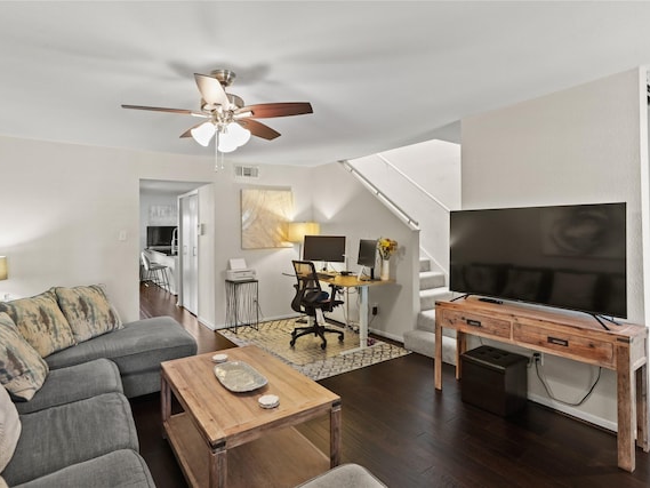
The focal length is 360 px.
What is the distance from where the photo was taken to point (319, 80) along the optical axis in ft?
8.03

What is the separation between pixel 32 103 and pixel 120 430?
2.61 m

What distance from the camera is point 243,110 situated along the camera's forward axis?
2.28m

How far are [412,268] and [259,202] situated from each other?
2.45 m

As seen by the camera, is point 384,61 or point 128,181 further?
point 128,181

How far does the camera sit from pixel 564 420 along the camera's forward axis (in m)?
2.67

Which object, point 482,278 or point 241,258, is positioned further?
point 241,258

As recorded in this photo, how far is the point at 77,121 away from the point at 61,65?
125 cm

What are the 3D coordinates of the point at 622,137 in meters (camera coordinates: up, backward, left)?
(0.71, -2.44, -1.98)

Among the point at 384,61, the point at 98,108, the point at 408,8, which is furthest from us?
the point at 98,108

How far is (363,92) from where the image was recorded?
105 inches

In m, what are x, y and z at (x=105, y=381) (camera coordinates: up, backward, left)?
(-0.88, -2.25, 1.40)

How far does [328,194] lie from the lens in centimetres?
560

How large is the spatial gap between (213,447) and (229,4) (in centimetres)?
200

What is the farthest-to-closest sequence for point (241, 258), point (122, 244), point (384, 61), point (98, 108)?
point (241, 258) > point (122, 244) > point (98, 108) > point (384, 61)

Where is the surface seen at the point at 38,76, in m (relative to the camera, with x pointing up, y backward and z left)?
(1.09, -2.28, 1.87)

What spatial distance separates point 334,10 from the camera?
1.69 metres

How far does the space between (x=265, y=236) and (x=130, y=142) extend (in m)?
2.19

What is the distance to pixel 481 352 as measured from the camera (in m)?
2.98

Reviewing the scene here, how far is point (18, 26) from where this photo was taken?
5.72ft

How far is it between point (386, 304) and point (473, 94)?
2.75 metres

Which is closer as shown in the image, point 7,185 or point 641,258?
point 641,258

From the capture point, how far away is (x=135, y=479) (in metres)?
1.37
